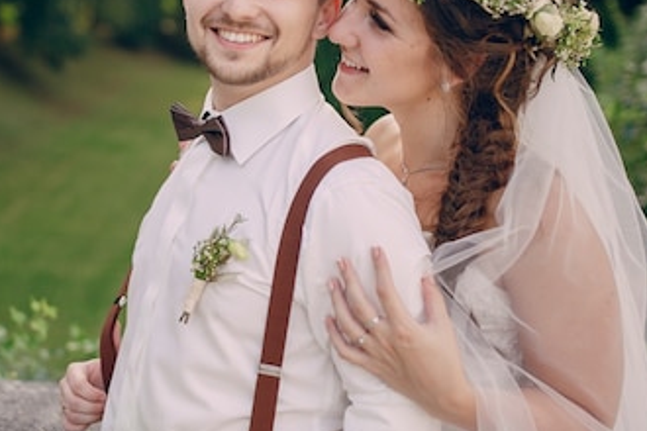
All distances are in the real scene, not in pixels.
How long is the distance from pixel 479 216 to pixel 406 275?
413mm

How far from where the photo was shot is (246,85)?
6.60ft

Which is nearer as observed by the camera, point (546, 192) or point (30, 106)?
point (546, 192)

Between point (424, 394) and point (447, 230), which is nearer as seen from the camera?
point (424, 394)

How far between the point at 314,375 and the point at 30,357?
2.63 m

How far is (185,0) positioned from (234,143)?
0.29m

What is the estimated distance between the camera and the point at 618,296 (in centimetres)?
206

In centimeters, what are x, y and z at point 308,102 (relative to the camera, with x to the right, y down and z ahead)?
(-3, -21, 206)

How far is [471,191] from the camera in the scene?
7.41 feet

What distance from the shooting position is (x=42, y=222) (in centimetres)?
1292

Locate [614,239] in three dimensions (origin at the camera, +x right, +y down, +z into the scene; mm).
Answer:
(567, 47, 2161)

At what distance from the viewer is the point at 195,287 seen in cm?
188

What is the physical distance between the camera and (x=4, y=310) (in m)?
8.58

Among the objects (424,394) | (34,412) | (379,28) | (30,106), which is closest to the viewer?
(424,394)

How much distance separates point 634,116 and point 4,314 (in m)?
5.40

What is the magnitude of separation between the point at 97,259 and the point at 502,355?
30.0ft

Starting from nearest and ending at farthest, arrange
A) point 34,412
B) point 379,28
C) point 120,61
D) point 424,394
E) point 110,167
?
1. point 424,394
2. point 379,28
3. point 34,412
4. point 110,167
5. point 120,61

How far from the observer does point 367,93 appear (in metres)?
2.26

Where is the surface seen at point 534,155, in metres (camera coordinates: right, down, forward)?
(0.42, -0.12, 2.18)

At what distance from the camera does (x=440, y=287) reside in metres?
2.15

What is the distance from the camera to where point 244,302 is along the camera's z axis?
6.23 ft

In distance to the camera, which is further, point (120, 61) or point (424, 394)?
point (120, 61)

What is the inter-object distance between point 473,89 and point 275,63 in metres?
0.48
